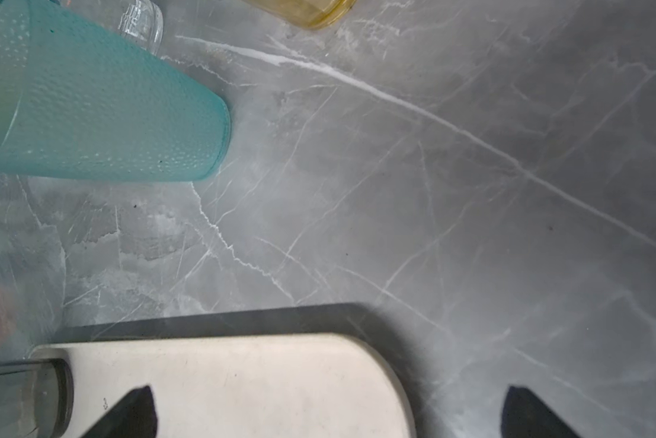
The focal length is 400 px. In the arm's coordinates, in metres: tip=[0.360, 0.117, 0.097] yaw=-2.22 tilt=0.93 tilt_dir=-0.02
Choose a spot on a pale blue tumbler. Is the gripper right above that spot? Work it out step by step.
Pale blue tumbler: at (83, 109)
Going straight down, the gripper lands at: (448, 358)
Offset right in the picture ≈ -0.122 m
Offset up in the picture ≈ 0.098 m
Picture right, in the arm's axes = (cos(yaw), sin(yaw)) = (cos(-2.22), sin(-2.22)) = (-0.605, -0.797)
Picture up, in the arm's axes = (-sin(yaw), cos(yaw)) = (0.797, -0.605)
Move = offset right · picture right + offset up · picture up = -0.122 · (-0.605, -0.797) + 0.098 · (0.797, -0.605) = (0.152, 0.038) m
Goal = tip + move = (0.360, 0.117) + (0.152, 0.038) = (0.512, 0.155) m
Distance to move = √(0.152² + 0.038²) = 0.157 m
Lined up (within 0.02 m)? 0.157 ≥ 0.02, so no
